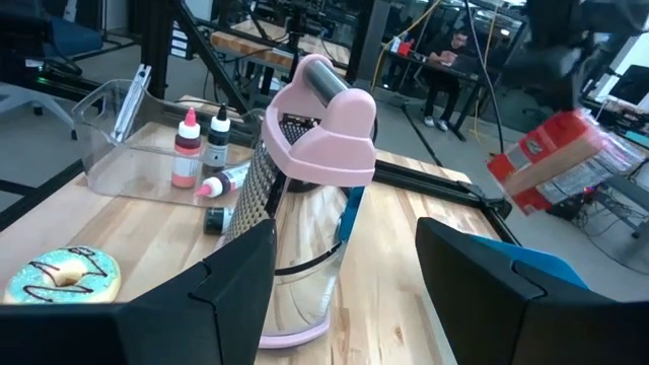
Regarding the picture, is the white label @ x=186, y=165 down or up from the donut @ x=71, y=275? Answer: up
Relative to the gripper, is the white label @ x=186, y=165 on the right or the left in this photo? Answer: left
Would a person carrying the white label @ x=186, y=165 over to the donut @ x=71, y=275 have to move it toward the right or the left side of the photo? Answer: left
